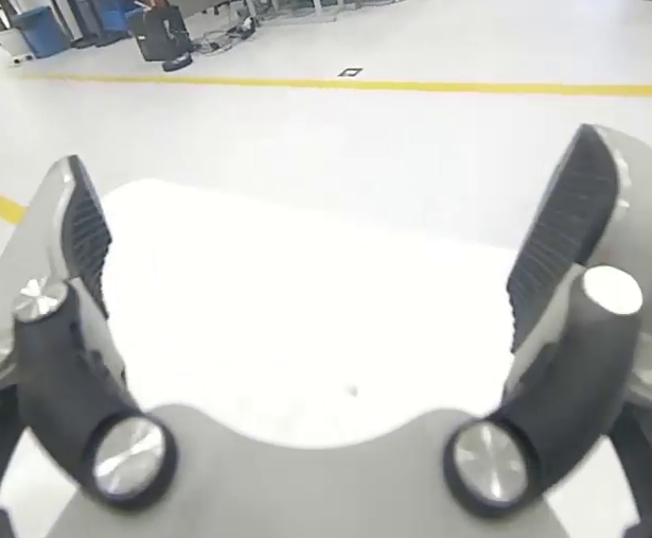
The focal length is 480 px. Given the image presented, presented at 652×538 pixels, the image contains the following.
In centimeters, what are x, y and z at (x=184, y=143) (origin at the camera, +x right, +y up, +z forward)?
(-72.1, 64.1, 232.2)

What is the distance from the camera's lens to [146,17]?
3308mm

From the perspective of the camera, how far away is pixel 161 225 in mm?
639

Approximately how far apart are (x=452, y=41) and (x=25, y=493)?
276.8 centimetres

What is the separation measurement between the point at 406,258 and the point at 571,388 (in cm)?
42.2

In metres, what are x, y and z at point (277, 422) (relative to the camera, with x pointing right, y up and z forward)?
(-0.037, -0.106, 0.405)

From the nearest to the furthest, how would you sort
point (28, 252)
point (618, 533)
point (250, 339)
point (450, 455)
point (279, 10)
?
point (450, 455)
point (28, 252)
point (618, 533)
point (250, 339)
point (279, 10)

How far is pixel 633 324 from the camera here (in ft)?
0.242

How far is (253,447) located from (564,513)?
31.1 cm

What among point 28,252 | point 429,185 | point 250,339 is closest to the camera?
point 28,252

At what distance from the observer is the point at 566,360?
7.4cm

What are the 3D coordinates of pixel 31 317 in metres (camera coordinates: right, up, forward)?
(-0.048, -0.007, 0.081)

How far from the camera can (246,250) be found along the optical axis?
56.0 centimetres

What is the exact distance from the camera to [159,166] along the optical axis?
7.237ft

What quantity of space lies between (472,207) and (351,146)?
635mm

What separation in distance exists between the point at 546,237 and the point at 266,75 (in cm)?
297.2

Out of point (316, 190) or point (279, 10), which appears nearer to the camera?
point (316, 190)

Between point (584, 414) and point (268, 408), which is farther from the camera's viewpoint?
point (268, 408)

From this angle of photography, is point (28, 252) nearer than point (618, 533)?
Yes

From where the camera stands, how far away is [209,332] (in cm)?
48.5

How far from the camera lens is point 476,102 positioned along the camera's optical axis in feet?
6.574

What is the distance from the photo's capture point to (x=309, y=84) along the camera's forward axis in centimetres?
254.2

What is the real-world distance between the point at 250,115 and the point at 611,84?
1700 mm
